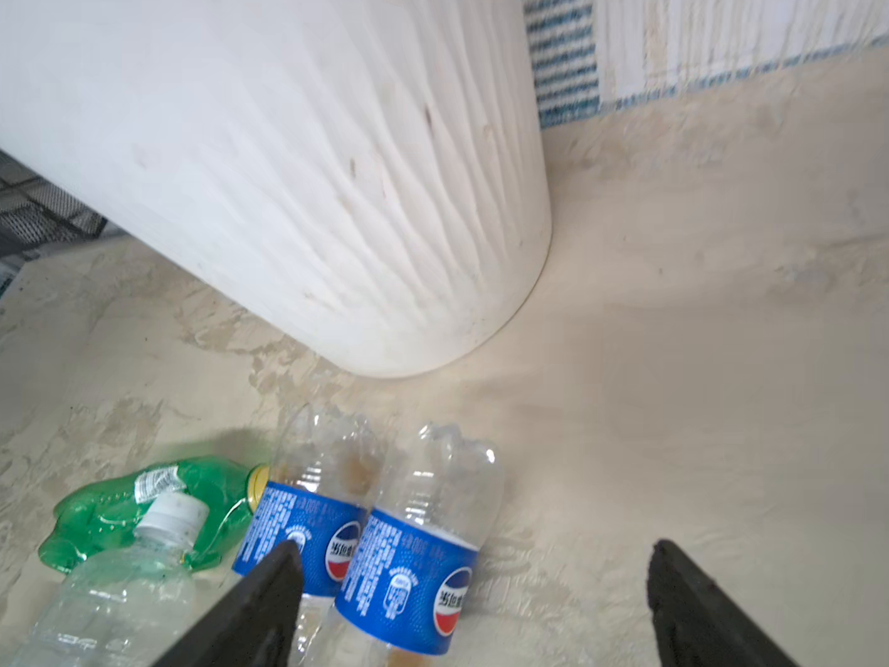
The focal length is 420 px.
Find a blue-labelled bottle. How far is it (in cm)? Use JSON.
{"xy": [389, 627], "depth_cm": 17.6}
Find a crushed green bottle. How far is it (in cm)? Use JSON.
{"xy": [100, 512], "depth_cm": 27.3}
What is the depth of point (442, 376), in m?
0.29
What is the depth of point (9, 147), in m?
0.15
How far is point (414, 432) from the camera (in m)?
0.28
